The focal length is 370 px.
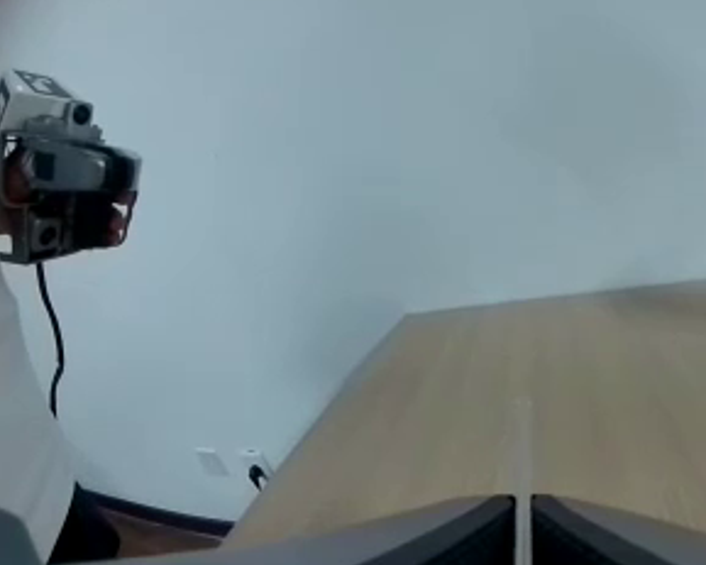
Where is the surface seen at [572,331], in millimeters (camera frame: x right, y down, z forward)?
(295, 66, 440)

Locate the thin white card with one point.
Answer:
(521,443)

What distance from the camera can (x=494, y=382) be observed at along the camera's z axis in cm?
39.0

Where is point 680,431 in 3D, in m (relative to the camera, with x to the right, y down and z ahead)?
(0.256, 0.125, 0.203)

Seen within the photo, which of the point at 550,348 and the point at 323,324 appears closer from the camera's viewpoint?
the point at 550,348

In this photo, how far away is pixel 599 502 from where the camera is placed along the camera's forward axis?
0.187 m

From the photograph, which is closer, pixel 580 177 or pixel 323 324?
pixel 580 177

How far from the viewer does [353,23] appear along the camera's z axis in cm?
63.4

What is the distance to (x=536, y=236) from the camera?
0.578 m

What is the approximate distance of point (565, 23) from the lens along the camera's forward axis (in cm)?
47.3

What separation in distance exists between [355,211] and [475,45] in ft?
1.178

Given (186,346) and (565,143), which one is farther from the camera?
(186,346)

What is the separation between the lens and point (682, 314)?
0.370 metres

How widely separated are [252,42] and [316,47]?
0.498 ft

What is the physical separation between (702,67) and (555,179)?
328mm

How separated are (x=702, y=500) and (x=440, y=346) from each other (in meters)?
0.404

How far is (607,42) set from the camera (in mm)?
448

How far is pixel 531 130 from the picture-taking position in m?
0.541
